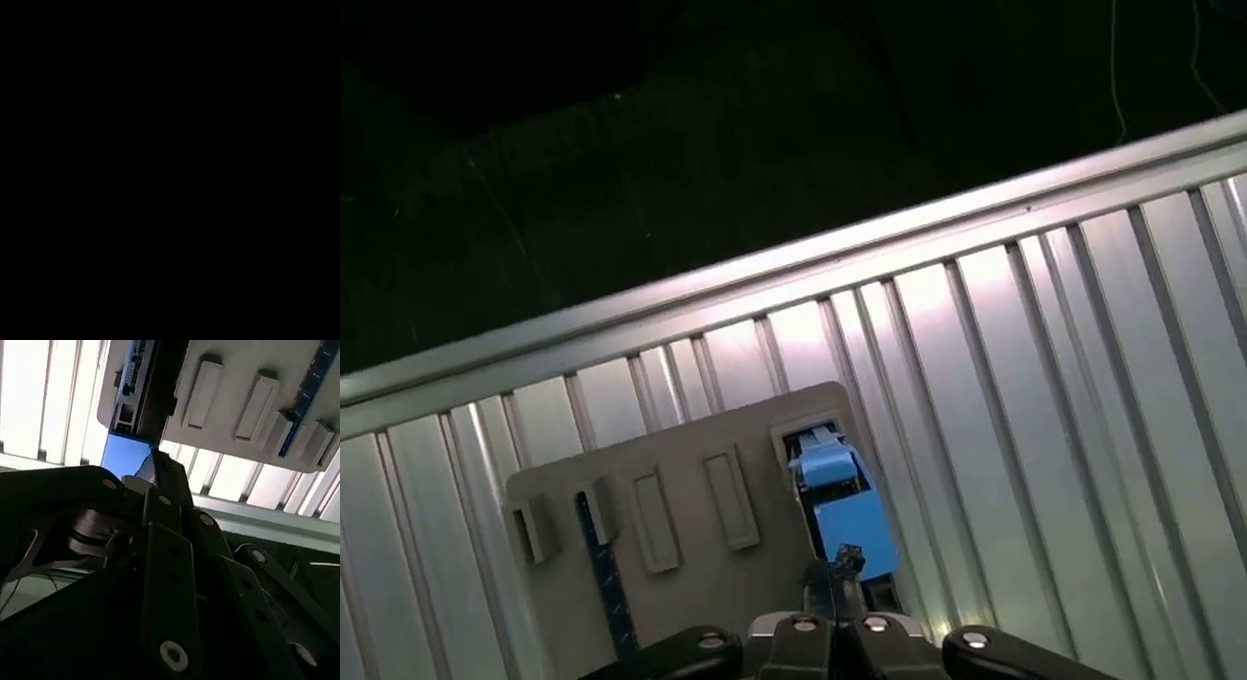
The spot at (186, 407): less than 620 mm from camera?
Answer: yes
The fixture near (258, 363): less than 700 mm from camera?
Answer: yes
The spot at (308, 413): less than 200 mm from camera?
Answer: no
